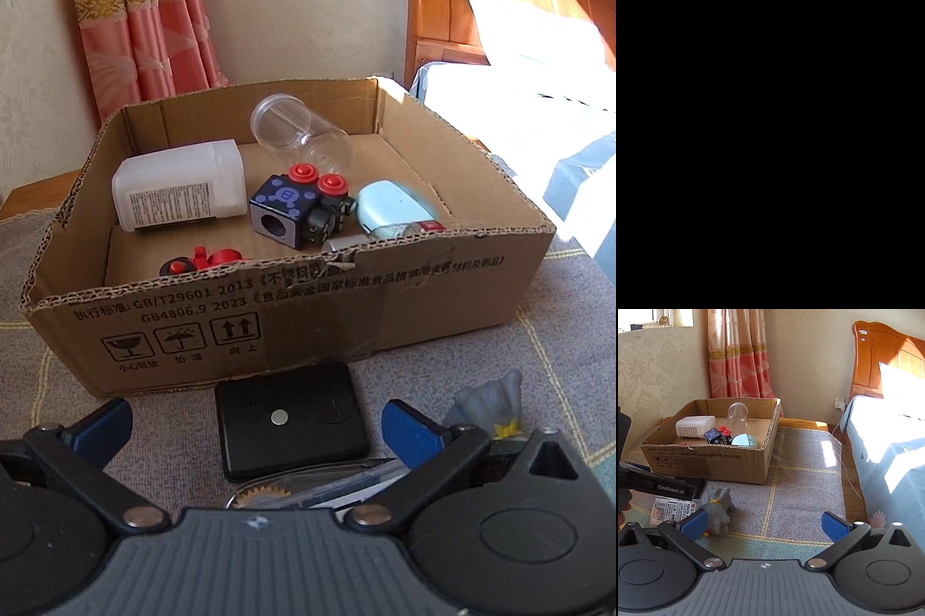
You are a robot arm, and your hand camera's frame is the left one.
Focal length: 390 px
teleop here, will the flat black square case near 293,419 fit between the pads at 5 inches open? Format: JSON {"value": true}
